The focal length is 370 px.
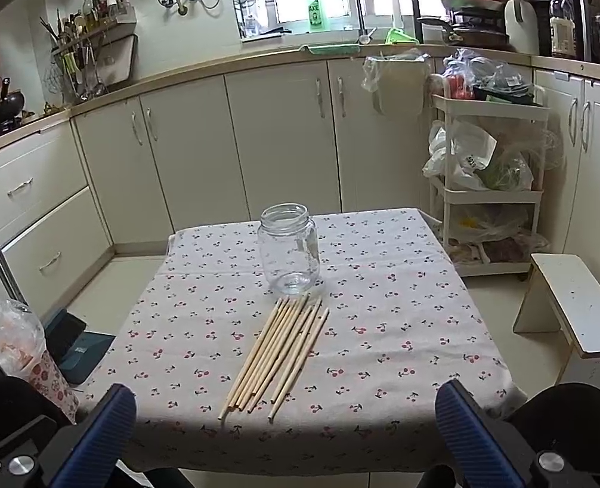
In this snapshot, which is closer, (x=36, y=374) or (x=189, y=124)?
(x=36, y=374)

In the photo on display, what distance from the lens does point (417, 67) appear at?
3.300ft

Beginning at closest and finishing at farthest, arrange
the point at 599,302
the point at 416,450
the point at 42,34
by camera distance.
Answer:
the point at 416,450 < the point at 599,302 < the point at 42,34

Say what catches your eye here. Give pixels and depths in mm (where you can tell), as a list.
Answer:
- cherry-print cloth (390,303): 490 mm
- plastic bag (15,339): 688 mm
- white stool (575,309): 643 mm
- empty clear glass jar (289,256)

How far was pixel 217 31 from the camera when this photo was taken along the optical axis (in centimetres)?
162.4

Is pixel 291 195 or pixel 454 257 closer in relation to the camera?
pixel 454 257

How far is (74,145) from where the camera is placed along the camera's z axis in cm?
138.9

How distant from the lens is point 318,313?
1.629ft

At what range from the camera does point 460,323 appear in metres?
0.43

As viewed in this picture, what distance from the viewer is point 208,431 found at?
0.34 metres

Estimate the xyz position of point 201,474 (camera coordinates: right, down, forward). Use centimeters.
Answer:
(-22.0, 51.1, 68.3)

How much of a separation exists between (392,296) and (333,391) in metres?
0.19

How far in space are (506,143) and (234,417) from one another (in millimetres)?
1101

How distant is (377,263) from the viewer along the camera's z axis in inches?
23.17

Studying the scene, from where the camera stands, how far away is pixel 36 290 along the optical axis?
1.15m

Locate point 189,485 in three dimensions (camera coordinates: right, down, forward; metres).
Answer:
(-0.192, 0.415, 0.516)

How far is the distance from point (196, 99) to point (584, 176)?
1.33 m

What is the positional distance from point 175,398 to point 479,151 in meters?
1.00
